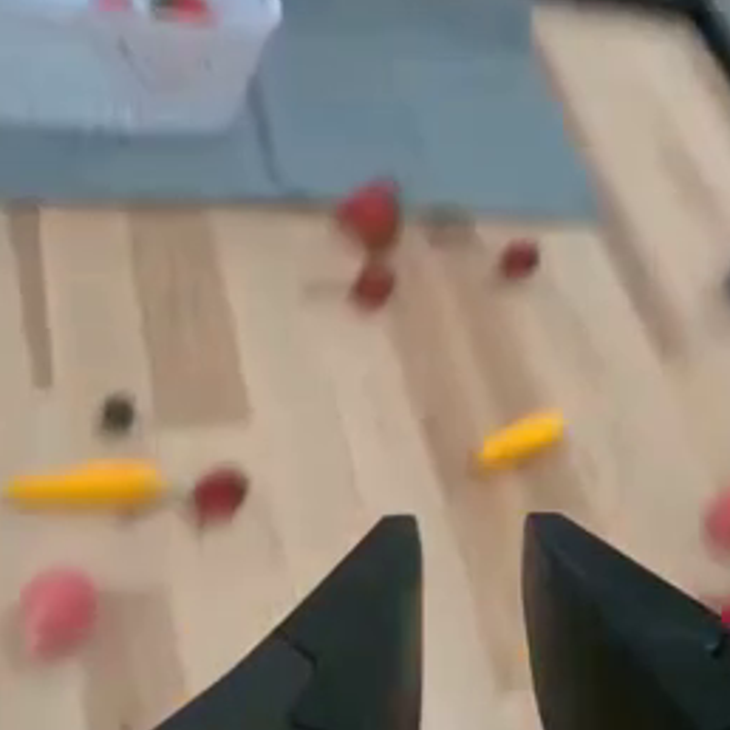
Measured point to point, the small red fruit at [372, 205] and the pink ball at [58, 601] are 11.2 inches apart.
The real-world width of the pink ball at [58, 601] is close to 1.0 inches.
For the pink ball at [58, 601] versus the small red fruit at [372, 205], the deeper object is the small red fruit.
